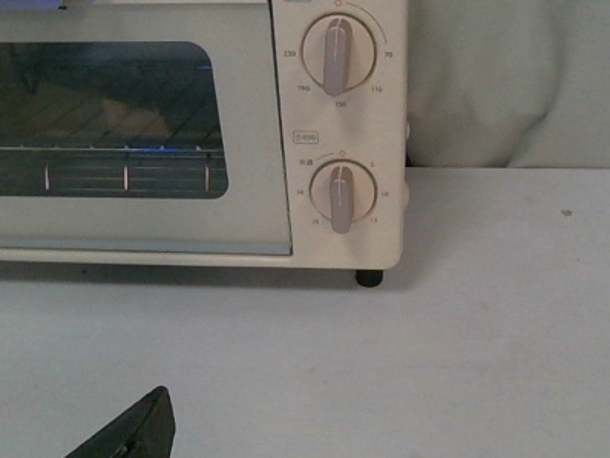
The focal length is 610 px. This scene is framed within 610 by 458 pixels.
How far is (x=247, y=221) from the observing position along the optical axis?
354 mm

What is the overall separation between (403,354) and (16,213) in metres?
0.243

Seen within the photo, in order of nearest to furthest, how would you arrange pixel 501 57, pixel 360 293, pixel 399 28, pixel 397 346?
pixel 399 28 < pixel 397 346 < pixel 360 293 < pixel 501 57

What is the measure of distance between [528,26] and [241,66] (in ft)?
0.881

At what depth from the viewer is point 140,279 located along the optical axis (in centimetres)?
41.0

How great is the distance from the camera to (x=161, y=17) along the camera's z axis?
1.001 feet

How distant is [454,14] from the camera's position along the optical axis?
473 millimetres

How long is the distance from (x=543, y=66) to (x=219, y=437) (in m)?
0.381

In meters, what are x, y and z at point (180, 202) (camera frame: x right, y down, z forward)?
(-0.070, -0.014, 0.355)

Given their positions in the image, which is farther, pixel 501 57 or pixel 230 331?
pixel 501 57

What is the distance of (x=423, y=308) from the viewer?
1.213 ft

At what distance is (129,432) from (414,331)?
0.281m

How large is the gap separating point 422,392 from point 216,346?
118 mm

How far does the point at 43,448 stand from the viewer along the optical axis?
28.9cm

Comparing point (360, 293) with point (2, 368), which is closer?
point (2, 368)

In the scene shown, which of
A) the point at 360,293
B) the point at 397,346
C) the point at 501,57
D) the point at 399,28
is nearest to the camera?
the point at 399,28

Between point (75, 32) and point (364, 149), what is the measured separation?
15.2cm

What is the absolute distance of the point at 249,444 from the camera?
0.925 ft

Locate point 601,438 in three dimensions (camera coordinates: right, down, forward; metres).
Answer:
(0.141, 0.100, 0.272)

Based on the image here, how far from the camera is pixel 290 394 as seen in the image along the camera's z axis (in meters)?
0.310

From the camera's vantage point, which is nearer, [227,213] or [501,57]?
[227,213]

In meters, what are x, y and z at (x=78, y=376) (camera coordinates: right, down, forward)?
(-0.120, 0.079, 0.331)

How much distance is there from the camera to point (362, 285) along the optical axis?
0.393 meters
